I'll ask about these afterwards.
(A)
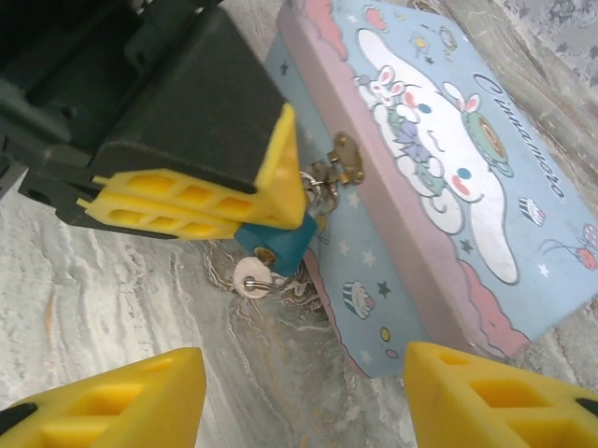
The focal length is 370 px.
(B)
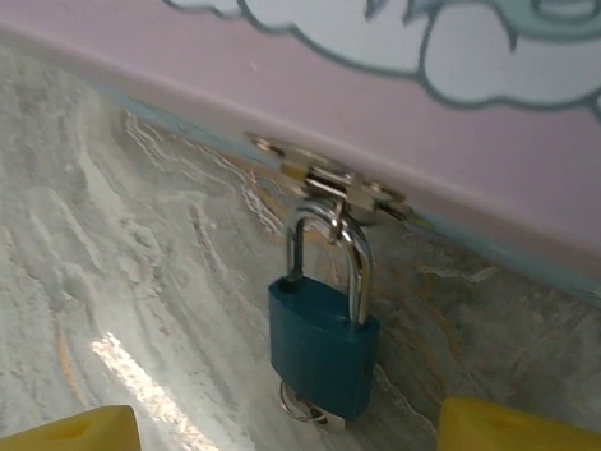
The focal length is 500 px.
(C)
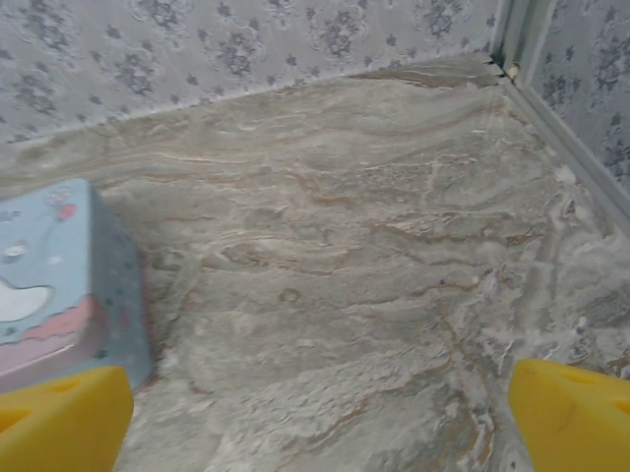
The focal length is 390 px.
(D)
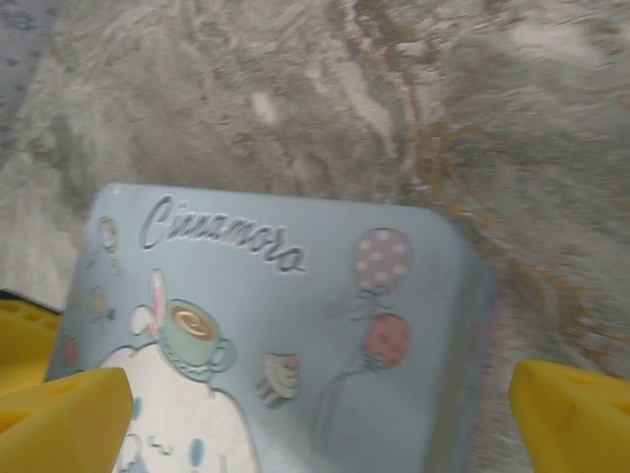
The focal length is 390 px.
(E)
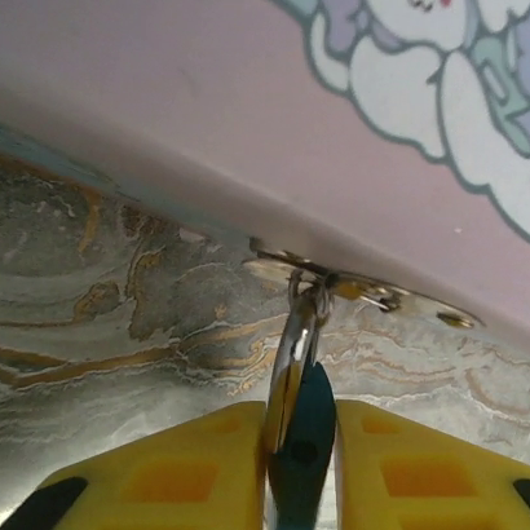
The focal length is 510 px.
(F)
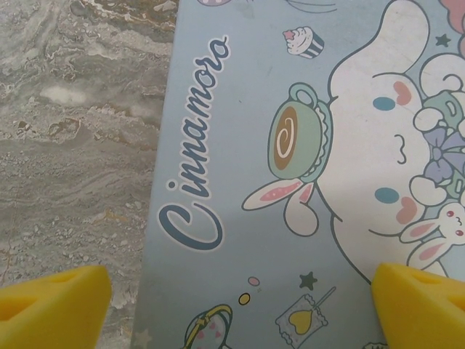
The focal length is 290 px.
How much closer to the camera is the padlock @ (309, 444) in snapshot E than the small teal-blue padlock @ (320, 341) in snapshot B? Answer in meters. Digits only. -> 0.021
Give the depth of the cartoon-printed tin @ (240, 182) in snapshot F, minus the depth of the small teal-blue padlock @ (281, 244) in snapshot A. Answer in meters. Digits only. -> -0.022
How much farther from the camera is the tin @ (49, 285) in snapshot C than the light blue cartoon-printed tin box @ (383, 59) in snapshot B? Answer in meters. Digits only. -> 0.147
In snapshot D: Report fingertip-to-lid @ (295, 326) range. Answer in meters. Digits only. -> 0.018
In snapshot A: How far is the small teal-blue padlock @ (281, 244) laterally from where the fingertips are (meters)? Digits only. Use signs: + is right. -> -0.007
